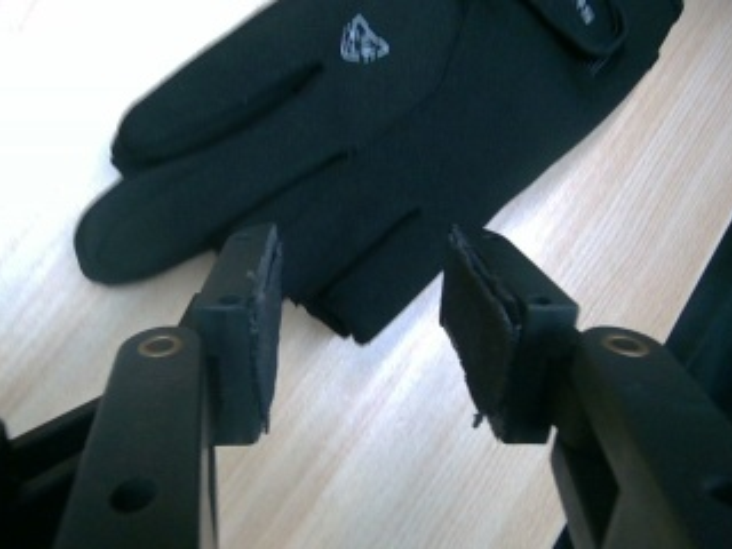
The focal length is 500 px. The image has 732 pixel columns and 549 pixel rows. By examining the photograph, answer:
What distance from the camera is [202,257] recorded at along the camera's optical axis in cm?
15.6

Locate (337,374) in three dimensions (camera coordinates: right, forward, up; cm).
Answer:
(-1.0, 16.4, -3.3)

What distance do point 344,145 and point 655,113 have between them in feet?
0.484

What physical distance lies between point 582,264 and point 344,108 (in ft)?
0.363

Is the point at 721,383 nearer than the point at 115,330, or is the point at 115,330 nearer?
the point at 115,330

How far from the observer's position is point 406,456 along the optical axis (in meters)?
0.168

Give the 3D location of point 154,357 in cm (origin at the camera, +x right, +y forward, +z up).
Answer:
(-3.1, 7.0, -1.2)

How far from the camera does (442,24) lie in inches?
6.30

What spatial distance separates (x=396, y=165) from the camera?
0.159m

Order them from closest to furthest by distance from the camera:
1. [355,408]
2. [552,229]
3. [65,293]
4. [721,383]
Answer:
[65,293], [355,408], [552,229], [721,383]

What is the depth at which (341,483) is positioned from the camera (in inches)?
6.31

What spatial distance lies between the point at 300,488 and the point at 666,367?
11.9 cm

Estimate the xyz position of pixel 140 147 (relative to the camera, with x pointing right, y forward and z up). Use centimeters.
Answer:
(-6.7, 14.3, 3.8)

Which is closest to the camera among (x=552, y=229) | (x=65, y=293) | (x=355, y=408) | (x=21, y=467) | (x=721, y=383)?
(x=21, y=467)

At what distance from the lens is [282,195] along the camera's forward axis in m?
0.151

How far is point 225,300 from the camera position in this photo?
0.257 feet

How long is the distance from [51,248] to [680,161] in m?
0.245

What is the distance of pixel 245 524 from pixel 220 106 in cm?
13.0

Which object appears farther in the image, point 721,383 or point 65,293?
point 721,383

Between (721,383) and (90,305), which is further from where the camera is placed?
(721,383)

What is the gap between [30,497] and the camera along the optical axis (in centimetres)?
5.9

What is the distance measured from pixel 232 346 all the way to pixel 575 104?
15.6cm

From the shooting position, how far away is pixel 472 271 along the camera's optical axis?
9.4cm
